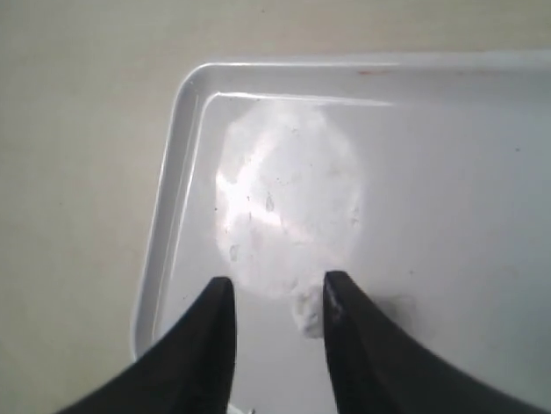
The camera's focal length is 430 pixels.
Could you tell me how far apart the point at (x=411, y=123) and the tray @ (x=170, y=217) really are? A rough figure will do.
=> 16 centimetres
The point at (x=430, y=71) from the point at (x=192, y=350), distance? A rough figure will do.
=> 14 centimetres
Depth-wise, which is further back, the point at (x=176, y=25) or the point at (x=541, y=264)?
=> the point at (x=176, y=25)
